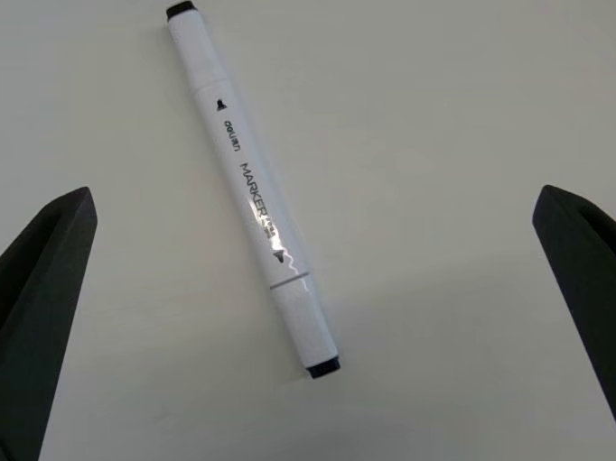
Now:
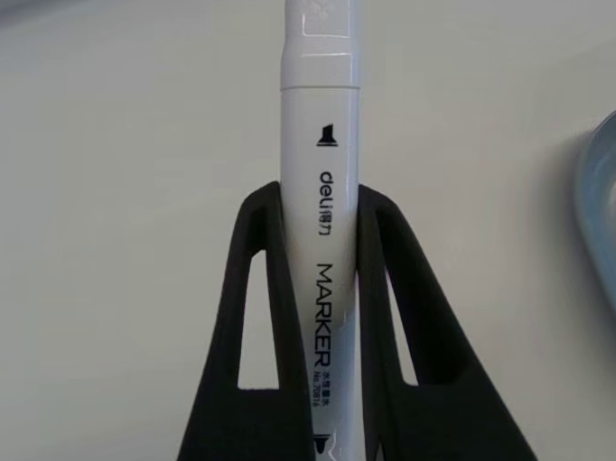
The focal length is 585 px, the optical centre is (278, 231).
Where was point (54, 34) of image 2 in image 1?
out of view
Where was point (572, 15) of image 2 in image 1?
out of view
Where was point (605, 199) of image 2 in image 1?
out of view
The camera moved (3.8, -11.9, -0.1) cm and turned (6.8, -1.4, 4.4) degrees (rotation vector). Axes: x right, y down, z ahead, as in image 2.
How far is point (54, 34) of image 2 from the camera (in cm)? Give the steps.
In image 1: out of view, so can't triangulate
Estimated depth: about 29.2 cm
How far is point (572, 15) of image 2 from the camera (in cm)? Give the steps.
In image 1: out of view, so can't triangulate
Estimated depth: about 26.9 cm
